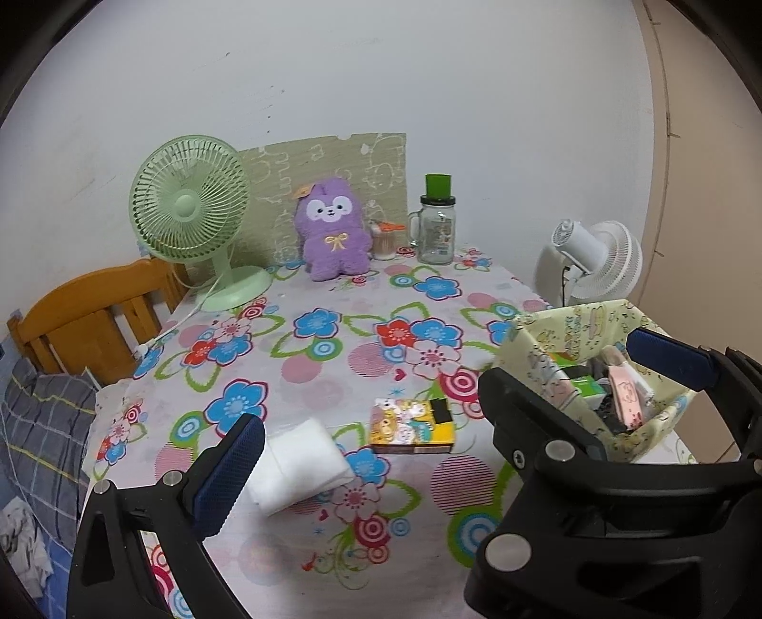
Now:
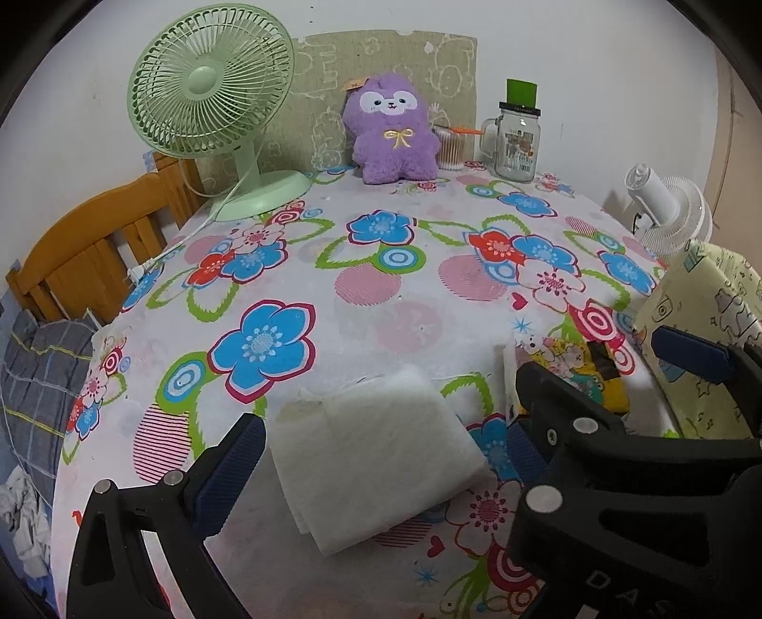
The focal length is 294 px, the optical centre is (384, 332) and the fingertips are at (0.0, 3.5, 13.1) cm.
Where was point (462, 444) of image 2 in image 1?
[337, 462]
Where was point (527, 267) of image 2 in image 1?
[415, 348]
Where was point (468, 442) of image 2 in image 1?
[341, 461]
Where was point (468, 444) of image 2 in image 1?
[341, 462]
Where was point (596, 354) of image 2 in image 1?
[436, 407]
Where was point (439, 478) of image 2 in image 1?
[321, 475]
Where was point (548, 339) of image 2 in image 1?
[399, 400]
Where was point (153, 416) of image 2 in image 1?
[168, 449]
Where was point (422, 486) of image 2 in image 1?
[312, 479]
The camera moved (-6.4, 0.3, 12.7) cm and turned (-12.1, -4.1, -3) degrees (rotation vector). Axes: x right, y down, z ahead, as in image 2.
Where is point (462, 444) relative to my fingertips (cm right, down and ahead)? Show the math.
Same point in image 1: (337, 462)
Lens distortion: too large to triangulate
Estimated depth ≈ 12.4 cm
Right of the camera ≈ 3.6 cm
Down from the camera ≈ 5.1 cm
From the fingertips = (right, down, depth) - fingertips = (3.6, 5.1, 12.4) - (0.0, 3.5, 13.1) = (3.6, 1.6, -0.7) cm
Between the fingers? maybe
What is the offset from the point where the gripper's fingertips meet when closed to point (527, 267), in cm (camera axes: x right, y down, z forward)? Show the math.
Same point in image 1: (415, 348)
Lens distortion: too large to triangulate
Estimated depth ≈ 24.4 cm
Right of the camera ≈ 13.3 cm
Down from the camera ≈ -6.0 cm
From the fingertips = (right, down, depth) - fingertips = (13.3, -6.0, 24.4) - (0.0, 3.5, 13.1) = (13.3, -9.5, 11.3) cm
Between the fingers? no
